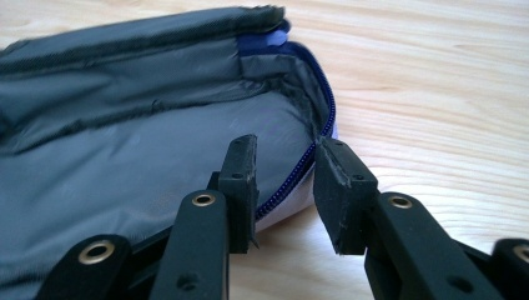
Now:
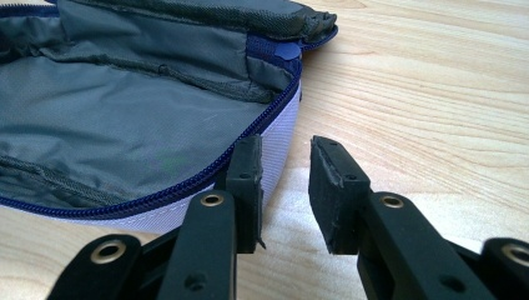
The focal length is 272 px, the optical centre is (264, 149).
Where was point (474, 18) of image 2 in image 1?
[343, 22]
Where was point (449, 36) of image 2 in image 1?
[317, 40]
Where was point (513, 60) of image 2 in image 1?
[365, 60]
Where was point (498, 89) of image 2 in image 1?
[345, 87]
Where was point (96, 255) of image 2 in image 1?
on the gripper
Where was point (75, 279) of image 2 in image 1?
on the gripper
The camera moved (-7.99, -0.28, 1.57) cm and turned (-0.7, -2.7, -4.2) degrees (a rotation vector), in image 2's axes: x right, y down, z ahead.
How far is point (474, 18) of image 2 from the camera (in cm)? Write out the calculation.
Match in image 1: (343, 22)
Lens distortion: small
With the camera's turn undone = (343, 22) rotated by (0.7, 2.7, 4.2) degrees = (367, 23)
Parallax in x = 367 − 474 = -107 px
Pixels from centre = 367 − 264 = 103 px
Depth = (focal length × move right − pixels from centre × move ahead) / parallax = (272 × (-7.99) − 103 × 1.57) / (-107) = (-2173.28 − 161.71) / (-107) = -2334.99 / (-107) = 21.8 cm
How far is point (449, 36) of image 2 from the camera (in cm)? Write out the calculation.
Match in image 1: (317, 40)
Lens distortion: small
With the camera's turn undone = (317, 40) rotated by (0.7, 2.7, 4.2) degrees = (339, 40)
Parallax in x = 339 − 449 = -110 px
Pixels from centre = 339 − 264 = 75 px
Depth = (focal length × move right − pixels from centre × move ahead) / parallax = (272 × (-7.99) − 75 × 1.57) / (-110) = (-2173.28 − 117.75) / (-110) = -2291.03 / (-110) = 20.8 cm
